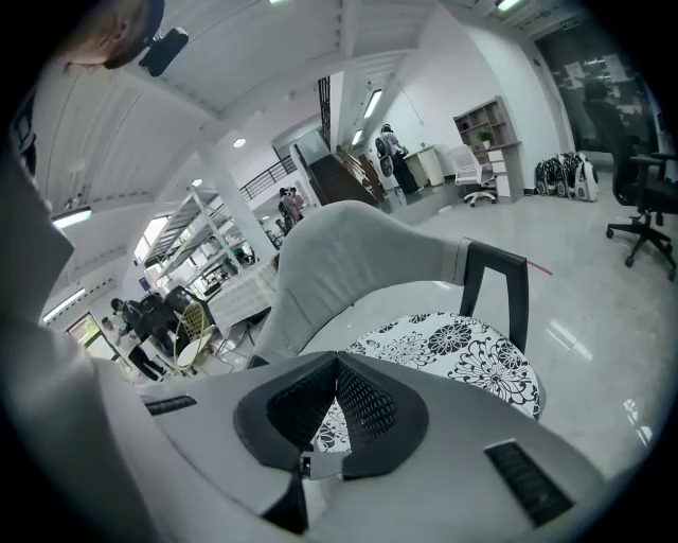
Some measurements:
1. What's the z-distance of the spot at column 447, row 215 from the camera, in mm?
1897
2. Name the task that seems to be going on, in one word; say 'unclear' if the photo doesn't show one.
Unclear
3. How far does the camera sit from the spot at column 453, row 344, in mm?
284
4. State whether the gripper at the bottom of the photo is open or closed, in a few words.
Partly open, tips close together
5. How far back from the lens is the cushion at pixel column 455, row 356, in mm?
261
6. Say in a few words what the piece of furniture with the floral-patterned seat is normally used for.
Sitting on
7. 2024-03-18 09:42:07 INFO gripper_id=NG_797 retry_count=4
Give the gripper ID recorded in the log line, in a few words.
NG_797
